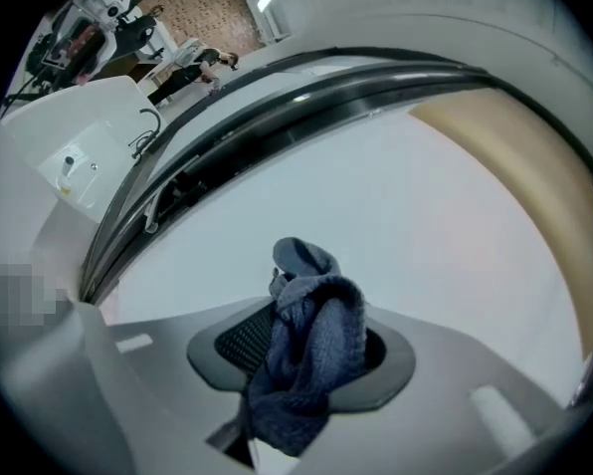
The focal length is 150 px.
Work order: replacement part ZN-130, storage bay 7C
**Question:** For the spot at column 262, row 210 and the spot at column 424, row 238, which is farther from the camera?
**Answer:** Probably the spot at column 262, row 210.

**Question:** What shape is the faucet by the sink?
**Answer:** The faucet has a curved, hooked shape.

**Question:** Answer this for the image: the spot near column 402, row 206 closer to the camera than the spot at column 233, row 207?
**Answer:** Yes

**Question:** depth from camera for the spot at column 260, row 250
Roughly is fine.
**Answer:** That's 16 cm.

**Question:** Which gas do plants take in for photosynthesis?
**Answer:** Carbon dioxide

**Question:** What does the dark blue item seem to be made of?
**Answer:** It seems to be made of a textured, woven or knitted fabric.

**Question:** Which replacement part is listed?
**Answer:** The replacement part listed is ZN-130.

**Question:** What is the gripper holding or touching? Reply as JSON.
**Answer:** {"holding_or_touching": "dark blue cloth"}

